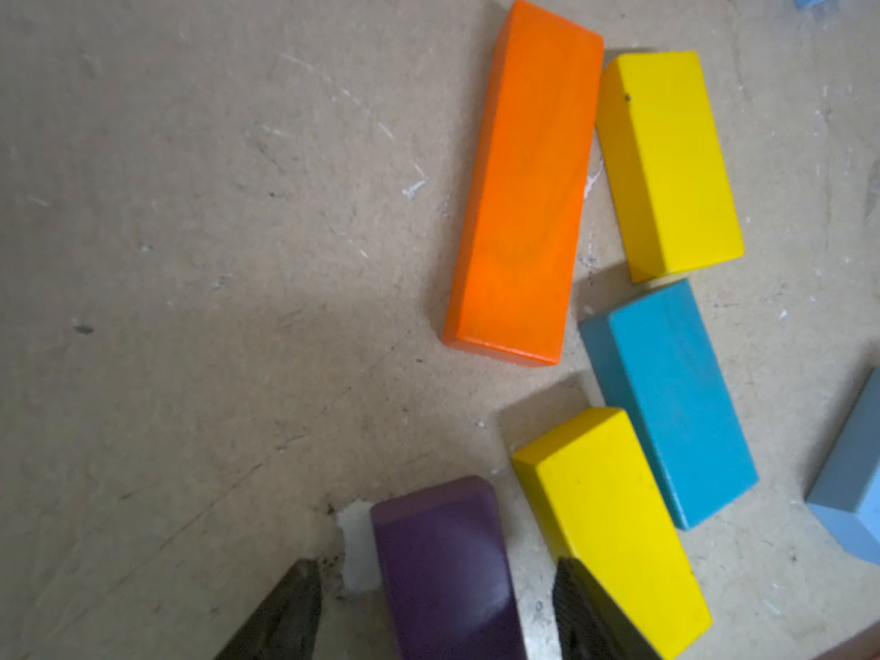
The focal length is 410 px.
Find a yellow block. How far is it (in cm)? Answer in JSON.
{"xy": [654, 114], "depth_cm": 11.6}
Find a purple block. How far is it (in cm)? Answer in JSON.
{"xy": [438, 527], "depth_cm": 9.2}
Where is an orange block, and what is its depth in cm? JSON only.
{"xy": [526, 201], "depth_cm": 10.4}
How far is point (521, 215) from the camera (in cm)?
10.3
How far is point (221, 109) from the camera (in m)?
0.101
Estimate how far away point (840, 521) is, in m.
0.132
